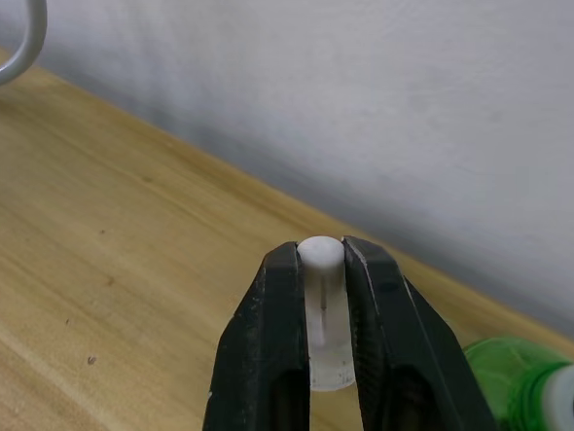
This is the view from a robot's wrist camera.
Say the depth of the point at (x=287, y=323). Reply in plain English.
Looking through the camera, the point at (x=287, y=323) is about 6 cm away.
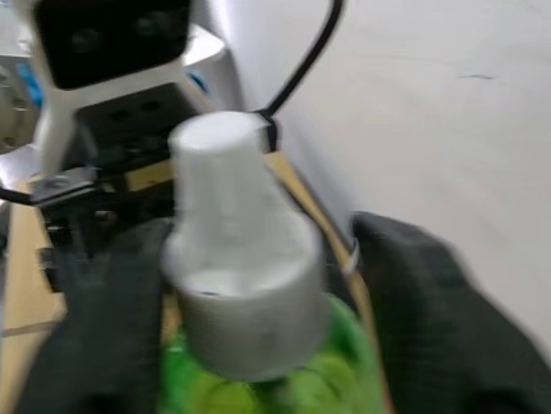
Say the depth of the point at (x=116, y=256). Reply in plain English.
Looking through the camera, the point at (x=116, y=256) is about 8 cm away.
